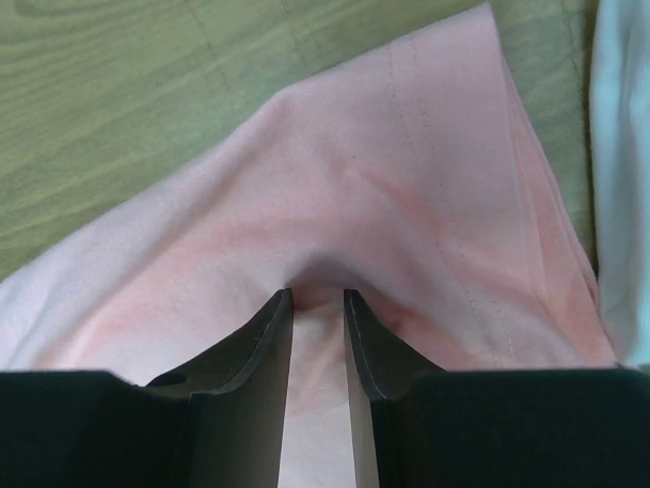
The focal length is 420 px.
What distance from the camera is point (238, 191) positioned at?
0.471 ft

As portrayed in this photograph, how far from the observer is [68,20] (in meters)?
0.136

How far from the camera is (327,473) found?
0.564 ft

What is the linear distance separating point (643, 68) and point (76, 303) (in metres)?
0.202

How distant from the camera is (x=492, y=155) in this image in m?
0.119

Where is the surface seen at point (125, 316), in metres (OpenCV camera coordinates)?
(-0.081, 0.030, 0.171)

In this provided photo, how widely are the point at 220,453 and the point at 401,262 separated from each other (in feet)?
0.292

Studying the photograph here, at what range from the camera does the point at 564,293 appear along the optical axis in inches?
5.05

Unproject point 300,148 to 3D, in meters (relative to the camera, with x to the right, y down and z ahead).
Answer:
(-0.008, -0.030, 0.134)

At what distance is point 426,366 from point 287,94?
88mm

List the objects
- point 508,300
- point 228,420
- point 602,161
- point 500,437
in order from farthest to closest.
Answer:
1. point 508,300
2. point 602,161
3. point 228,420
4. point 500,437

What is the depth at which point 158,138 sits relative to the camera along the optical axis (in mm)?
146

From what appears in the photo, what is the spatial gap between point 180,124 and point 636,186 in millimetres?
134

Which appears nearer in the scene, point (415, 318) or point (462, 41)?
point (462, 41)

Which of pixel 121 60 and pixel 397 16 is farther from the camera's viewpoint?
pixel 121 60

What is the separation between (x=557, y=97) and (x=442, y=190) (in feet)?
0.128

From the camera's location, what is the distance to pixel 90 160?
0.157 metres

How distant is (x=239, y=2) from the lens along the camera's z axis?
0.397ft

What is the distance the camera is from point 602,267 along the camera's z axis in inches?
4.71

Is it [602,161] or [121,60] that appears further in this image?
[121,60]

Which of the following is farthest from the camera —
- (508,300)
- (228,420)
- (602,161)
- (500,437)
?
(508,300)

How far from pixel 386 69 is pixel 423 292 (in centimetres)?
7.0

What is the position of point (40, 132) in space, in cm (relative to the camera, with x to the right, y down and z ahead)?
(-10.7, -4.2, 15.8)
